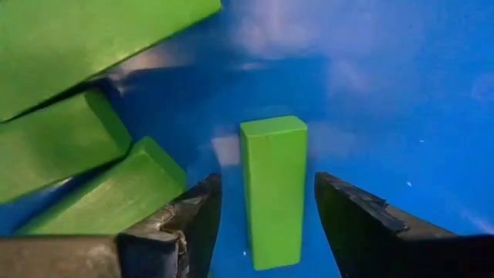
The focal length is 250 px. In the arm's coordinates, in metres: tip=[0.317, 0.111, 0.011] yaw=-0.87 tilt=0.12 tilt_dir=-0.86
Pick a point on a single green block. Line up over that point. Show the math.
Single green block: at (272, 185)
Spot straight below the gripper: (271, 184)
Error right in the image ≈ -0.001 m
Error up in the image ≈ 0.003 m
Image right, in the arm's axes = (cos(yaw), sin(yaw)) = (cos(-0.87), sin(-0.87)) = (0.645, -0.764)
Image up, in the arm's axes = (-sin(yaw), cos(yaw)) = (0.764, 0.645)
Move = error right * image right + error up * image up = -0.001 * (0.645, -0.764) + 0.003 * (0.764, 0.645) = (0.002, 0.003) m
New position = tip + move = (0.317, 0.111) + (0.002, 0.003) = (0.319, 0.114) m
Length of the move = sqrt(0.002^2 + 0.003^2) = 0.004 m
Lined up already (within 0.02 m)? 0.004 < 0.02, so yes
